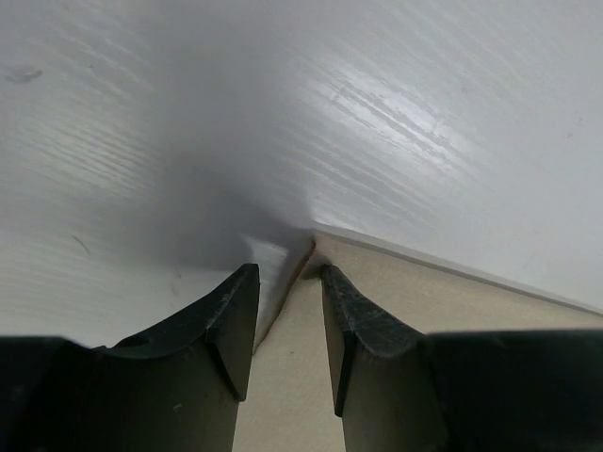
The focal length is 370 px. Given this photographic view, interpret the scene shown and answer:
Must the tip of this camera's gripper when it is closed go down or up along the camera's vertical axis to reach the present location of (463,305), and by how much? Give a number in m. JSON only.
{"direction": "down", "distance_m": 0.024}

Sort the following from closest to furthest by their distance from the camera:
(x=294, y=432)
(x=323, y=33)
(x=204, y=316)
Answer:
(x=204, y=316), (x=323, y=33), (x=294, y=432)

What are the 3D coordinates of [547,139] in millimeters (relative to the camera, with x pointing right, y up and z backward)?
(105, 39, -157)

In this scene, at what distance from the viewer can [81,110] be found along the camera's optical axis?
112mm

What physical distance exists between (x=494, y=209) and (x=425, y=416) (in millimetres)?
148

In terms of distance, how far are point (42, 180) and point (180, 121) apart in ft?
0.160

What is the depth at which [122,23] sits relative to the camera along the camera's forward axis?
103 millimetres

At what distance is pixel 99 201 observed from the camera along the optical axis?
126mm

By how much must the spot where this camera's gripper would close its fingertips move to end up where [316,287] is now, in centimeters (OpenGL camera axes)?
(1.1, -0.9, -1.8)

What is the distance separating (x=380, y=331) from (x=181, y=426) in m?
0.044

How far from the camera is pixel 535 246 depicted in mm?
187

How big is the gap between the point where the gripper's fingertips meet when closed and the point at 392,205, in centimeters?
5.1

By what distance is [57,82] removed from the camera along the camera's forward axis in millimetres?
107

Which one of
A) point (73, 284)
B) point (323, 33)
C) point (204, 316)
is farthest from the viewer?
point (73, 284)

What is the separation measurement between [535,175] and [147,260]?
17.0 centimetres

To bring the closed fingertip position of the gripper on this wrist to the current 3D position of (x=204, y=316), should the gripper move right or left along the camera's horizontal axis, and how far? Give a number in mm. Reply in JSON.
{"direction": "left", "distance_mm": 19}

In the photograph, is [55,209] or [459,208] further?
[459,208]

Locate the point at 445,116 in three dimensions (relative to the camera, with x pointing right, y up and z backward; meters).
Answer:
(0.054, 0.044, -0.140)

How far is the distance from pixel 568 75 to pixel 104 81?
16.9 centimetres

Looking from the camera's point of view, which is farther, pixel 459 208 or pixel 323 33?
pixel 459 208

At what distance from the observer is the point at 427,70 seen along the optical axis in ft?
0.427

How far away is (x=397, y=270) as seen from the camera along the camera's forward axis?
0.569 ft

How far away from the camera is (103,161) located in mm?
120

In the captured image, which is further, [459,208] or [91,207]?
[459,208]

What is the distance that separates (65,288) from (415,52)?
0.507 feet

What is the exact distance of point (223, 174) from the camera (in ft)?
0.433

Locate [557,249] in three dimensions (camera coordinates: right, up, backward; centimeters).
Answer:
(13.4, -0.9, -19.3)
